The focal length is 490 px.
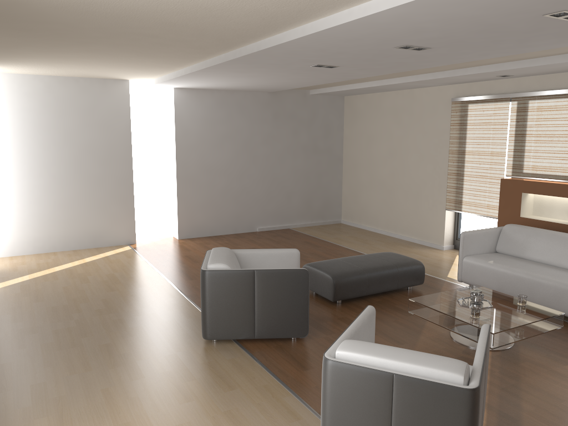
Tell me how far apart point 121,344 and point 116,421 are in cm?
118

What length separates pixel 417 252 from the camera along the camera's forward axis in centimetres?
750

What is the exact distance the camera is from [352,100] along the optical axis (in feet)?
30.8

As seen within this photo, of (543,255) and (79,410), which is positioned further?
(543,255)

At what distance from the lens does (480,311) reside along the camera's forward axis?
4007 millimetres

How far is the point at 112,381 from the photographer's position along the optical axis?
3552 mm

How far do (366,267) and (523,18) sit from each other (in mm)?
2963

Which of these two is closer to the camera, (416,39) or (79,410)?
(79,410)

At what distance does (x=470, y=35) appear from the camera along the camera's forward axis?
3.70 meters

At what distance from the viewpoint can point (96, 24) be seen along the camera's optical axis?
3.74m

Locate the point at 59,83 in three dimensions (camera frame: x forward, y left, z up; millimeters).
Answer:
(7137, 3264, 1879)

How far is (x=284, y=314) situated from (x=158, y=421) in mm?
1418

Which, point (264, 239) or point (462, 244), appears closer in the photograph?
point (462, 244)

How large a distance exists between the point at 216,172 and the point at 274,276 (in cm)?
471

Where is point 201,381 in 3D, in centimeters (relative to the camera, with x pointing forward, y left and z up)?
(357, 60, -122)

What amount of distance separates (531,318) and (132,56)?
462cm

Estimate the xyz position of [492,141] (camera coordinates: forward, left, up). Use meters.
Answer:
(6.74, -2.85, 0.98)

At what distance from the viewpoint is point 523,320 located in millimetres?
3965

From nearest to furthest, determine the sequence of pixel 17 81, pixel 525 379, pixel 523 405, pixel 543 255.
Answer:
1. pixel 523 405
2. pixel 525 379
3. pixel 543 255
4. pixel 17 81

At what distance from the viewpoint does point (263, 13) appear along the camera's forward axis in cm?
337

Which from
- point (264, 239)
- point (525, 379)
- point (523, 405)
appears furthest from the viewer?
point (264, 239)

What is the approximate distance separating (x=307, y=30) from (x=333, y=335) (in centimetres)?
258

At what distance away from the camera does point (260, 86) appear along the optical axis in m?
7.66
